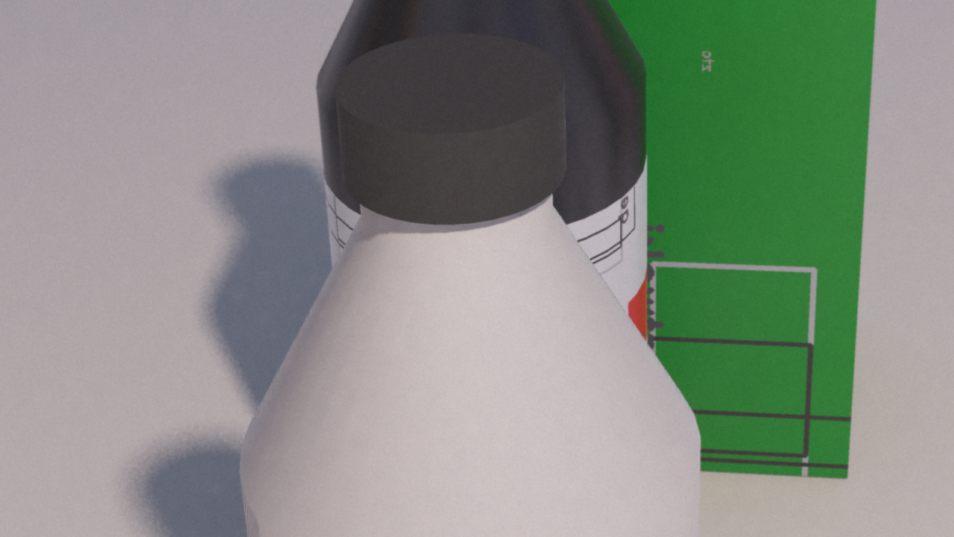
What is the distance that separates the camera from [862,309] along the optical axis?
57.2cm

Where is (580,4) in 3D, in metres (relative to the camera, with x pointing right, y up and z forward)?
(0.019, 0.050, 0.388)

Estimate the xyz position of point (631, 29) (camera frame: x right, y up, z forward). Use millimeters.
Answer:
(34, 52, 452)

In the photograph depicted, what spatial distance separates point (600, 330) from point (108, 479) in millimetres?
268

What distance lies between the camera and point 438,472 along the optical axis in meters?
0.27

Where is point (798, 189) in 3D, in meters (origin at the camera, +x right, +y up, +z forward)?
(0.073, 0.018, 0.466)

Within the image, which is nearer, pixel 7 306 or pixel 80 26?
pixel 7 306

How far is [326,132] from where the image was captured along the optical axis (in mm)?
402

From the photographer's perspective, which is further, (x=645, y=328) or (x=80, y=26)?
(x=80, y=26)

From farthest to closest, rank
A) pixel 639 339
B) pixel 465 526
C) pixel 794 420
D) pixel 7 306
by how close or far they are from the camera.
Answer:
pixel 7 306 > pixel 794 420 > pixel 639 339 > pixel 465 526

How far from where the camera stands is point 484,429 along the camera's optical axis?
0.27 metres

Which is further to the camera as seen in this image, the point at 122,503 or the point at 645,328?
the point at 122,503

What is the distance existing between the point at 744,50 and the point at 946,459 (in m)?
0.13

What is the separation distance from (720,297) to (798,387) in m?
0.03

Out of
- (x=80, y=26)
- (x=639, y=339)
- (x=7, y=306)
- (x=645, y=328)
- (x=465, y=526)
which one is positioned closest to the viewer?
(x=465, y=526)

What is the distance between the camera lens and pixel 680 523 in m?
0.29

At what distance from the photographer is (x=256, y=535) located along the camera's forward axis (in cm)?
29.0

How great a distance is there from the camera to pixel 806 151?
461 millimetres

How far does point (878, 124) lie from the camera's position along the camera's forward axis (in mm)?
667

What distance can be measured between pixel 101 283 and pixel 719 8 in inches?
9.17

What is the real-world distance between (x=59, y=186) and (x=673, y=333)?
0.25m

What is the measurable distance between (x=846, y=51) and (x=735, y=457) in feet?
0.37

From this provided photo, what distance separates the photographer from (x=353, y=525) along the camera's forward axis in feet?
0.90
